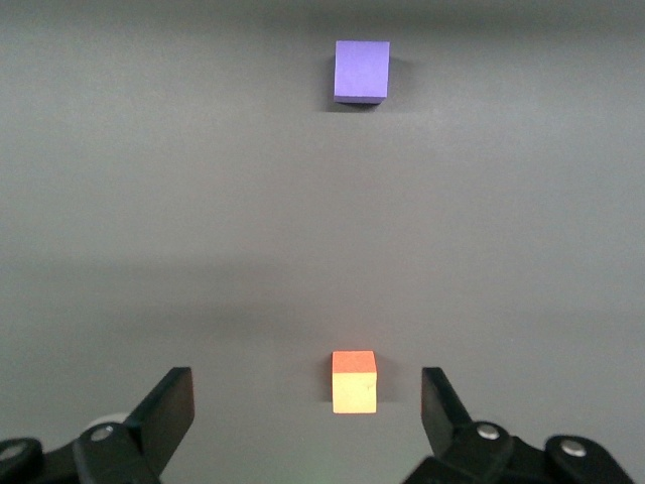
In this image, which is closer: the spot at column 452, row 389 or the spot at column 469, row 94?
Answer:
The spot at column 452, row 389.
In this image, which is closer: the spot at column 421, row 351 or the spot at column 476, row 64?
Answer:
The spot at column 476, row 64.
I want to know how far the spot at column 409, row 169 is from the camera. No need to be exact.
Answer:
53 centimetres.
